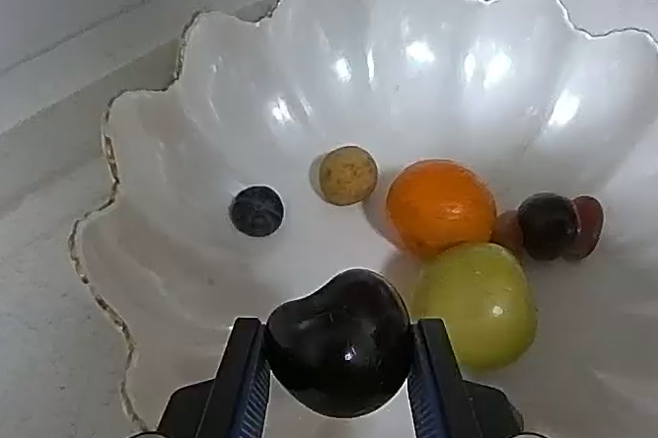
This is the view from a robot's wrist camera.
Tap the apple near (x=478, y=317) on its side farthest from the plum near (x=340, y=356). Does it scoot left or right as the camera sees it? left
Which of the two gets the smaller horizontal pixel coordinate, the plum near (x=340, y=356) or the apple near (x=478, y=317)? the plum
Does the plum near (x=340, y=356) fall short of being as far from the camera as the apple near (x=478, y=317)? yes
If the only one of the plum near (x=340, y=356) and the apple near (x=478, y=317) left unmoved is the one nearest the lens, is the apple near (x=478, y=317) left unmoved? no
